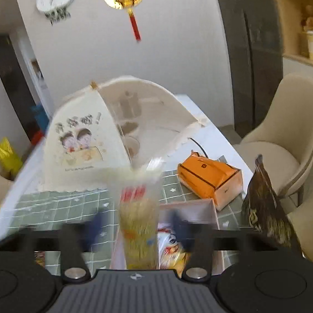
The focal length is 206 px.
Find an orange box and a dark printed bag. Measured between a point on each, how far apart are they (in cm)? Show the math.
Orange box: at (210, 176), depth: about 42.5 cm
Dark printed bag: at (265, 207), depth: about 27.1 cm
Offset in the image plane: about 5.8 cm
Depth offset = 42.5 - 27.1 = 15.4 cm
Straight-line distance = sqrt(offset in the image plane^2 + depth offset^2) = sqrt(5.8^2 + 15.4^2) = 16.5 cm
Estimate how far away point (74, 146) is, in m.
0.63
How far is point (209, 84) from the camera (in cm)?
179.8
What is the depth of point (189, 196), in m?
0.49
